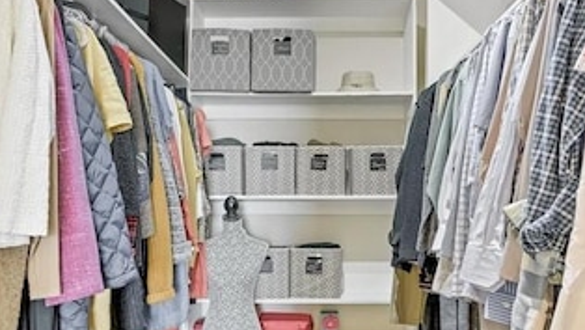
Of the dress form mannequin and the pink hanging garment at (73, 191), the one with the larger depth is the dress form mannequin.
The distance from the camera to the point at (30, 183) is 3.4 ft.
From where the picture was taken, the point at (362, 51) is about 9.4 ft away.
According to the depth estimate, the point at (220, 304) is 8.3 ft from the camera.
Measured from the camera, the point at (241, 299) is 8.3 ft away.
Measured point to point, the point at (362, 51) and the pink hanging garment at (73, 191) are 6.6 ft apart.
